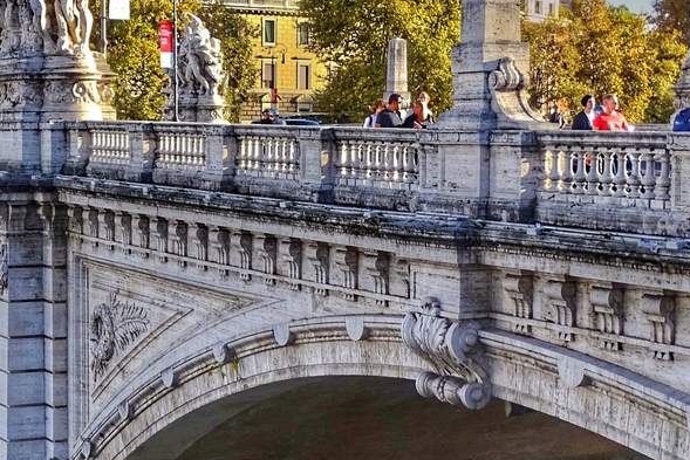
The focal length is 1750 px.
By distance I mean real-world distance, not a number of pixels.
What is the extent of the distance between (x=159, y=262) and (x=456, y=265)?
6.45 metres

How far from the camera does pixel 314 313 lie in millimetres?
16056

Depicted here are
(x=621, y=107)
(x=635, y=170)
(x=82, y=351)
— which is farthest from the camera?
(x=621, y=107)

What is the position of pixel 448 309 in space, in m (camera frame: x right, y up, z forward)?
(0.80, -0.62, 13.63)

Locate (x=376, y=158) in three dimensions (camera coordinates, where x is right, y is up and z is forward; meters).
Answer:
(0.27, 0.61, 15.07)

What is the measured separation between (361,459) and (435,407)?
1917 millimetres

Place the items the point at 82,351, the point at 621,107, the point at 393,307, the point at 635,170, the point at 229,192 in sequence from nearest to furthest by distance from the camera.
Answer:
the point at 635,170 → the point at 393,307 → the point at 229,192 → the point at 82,351 → the point at 621,107

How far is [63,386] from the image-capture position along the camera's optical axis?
22.1 meters

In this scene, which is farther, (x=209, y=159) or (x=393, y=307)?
(x=209, y=159)

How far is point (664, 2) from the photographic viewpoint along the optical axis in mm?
55374

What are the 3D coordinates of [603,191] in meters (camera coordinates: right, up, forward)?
(1.77, 0.26, 12.14)

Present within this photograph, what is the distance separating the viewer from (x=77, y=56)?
22.4 metres

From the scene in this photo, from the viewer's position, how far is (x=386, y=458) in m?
22.5

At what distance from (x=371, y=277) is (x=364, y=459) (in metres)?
7.67

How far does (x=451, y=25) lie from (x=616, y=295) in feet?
121

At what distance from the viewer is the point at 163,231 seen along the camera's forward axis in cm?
1904

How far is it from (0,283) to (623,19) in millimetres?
33234

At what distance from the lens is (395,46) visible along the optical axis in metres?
28.2

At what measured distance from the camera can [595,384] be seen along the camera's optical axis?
12259 millimetres

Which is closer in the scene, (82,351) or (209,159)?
(209,159)

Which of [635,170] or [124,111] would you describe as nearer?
[635,170]

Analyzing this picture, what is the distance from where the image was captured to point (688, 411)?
36.8ft

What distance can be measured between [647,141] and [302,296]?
526 cm
